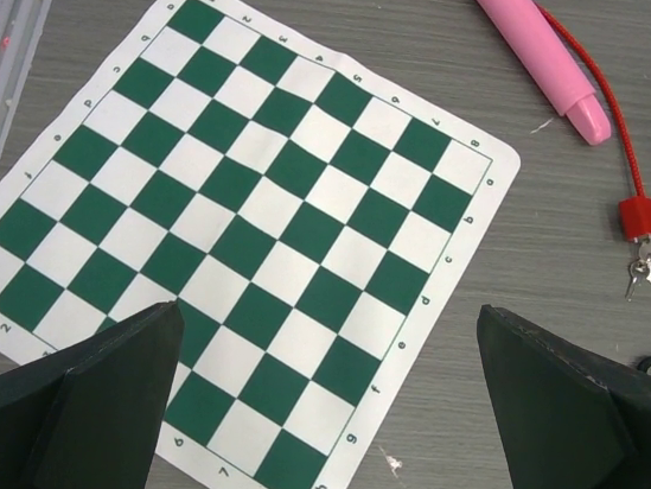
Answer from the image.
- Is distance camera to point (189,165) smaller than 0.3 m? True or false?
- false
- What depth does the camera see point (455,45) at? In metres, please.
- The distance between the lens and point (455,45) is 0.445 m.
- Is point (453,138) more distant from the camera than 0.17 m? True or false?
- true
- is point (543,426) more distant from the lens than point (396,426)
True or false?
- false
